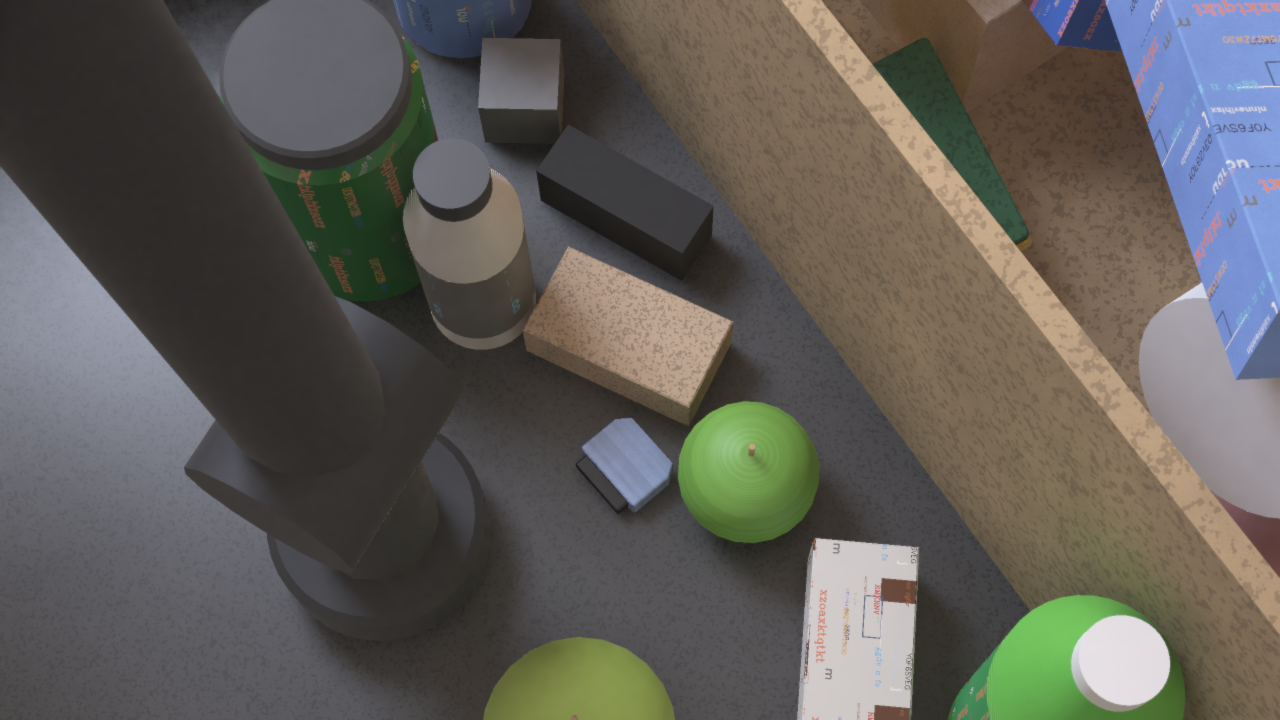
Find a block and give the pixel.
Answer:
[521,90]

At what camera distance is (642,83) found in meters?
0.912

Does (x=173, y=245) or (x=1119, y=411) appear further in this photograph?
(x=1119, y=411)

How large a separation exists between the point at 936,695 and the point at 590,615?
15.1cm

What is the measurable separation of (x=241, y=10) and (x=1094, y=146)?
41.1cm

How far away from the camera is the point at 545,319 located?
85.0 cm

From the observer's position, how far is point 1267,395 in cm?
67.2

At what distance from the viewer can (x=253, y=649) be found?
833mm

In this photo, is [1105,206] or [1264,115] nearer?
[1264,115]

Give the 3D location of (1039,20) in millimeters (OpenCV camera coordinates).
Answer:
(166, -141, 806)

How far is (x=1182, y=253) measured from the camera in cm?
88.4

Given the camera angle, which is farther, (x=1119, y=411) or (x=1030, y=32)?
(x=1030, y=32)

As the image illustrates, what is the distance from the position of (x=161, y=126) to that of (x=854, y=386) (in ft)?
1.538

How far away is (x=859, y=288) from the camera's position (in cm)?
79.2

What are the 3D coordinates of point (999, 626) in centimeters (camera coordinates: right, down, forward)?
(15.4, 11.4, 83.2)

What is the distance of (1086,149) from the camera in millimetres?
902

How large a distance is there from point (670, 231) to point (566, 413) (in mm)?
93

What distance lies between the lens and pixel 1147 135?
35.58 inches
